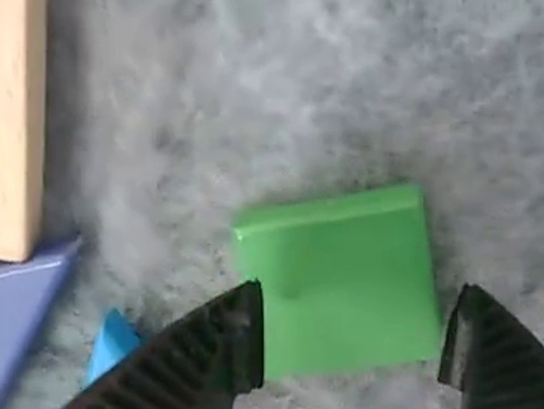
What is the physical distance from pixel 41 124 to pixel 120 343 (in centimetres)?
4.4

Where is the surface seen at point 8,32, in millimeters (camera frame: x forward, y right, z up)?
(108, -41, 27)

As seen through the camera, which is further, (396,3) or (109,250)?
(109,250)

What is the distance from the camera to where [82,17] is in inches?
4.51

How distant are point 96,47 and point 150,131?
17 mm

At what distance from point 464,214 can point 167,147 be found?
5.6cm

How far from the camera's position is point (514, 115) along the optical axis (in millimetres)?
116

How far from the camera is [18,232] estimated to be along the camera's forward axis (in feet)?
0.407

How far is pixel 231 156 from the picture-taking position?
12.4cm

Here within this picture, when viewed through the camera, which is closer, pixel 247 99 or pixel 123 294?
pixel 247 99

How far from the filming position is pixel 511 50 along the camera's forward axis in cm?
11.1

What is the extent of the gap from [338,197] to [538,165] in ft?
0.117

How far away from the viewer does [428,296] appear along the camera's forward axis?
129 millimetres

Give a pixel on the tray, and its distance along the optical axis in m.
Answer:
(9, 44), 0.109 m

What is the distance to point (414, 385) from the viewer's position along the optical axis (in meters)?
0.144

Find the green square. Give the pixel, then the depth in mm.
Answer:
[338, 271], 127 mm

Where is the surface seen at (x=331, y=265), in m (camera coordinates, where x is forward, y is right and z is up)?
(0.127, 0.011, -0.011)

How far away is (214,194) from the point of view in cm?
12.8
